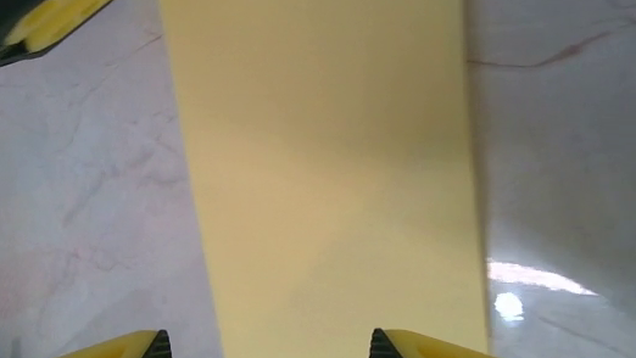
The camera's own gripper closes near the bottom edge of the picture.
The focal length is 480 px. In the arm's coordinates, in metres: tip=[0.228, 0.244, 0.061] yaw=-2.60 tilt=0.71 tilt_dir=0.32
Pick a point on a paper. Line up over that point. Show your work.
Paper: at (329, 123)
Going straight down, the gripper lands at: (392, 254)
Error right in the picture ≈ -0.021 m
Error up in the picture ≈ 0.033 m
Picture right, in the arm's axes = (cos(yaw), sin(yaw)) = (cos(-2.60), sin(-2.60)) = (-0.857, -0.516)
Picture up, in the arm's axes = (-sin(yaw), cos(yaw)) = (0.516, -0.857)
Move = error right * picture right + error up * picture up = -0.021 * (-0.857, -0.516) + 0.033 * (0.516, -0.857) = (0.035, -0.017) m
New position = tip + move = (0.228, 0.244) + (0.035, -0.017) = (0.263, 0.227) m
Length of the move = sqrt(0.035^2 + (-0.017)^2) = 0.039 m
Already lined up (within 0.02 m)? 0.039 >= 0.02, so no
